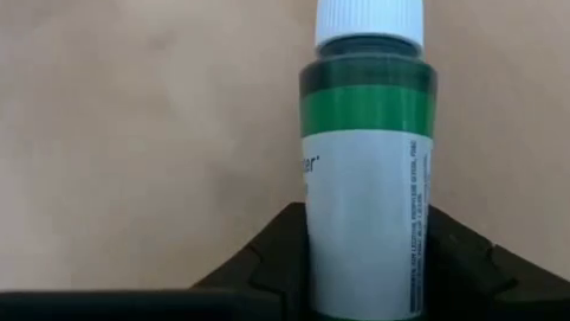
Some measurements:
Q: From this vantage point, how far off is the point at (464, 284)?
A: 0.064 m
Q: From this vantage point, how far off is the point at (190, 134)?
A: 0.114 m
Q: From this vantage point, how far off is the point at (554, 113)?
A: 0.108 m
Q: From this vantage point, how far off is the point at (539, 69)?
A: 0.110 m
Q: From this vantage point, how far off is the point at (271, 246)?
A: 0.074 m
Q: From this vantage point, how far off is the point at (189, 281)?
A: 0.109 m
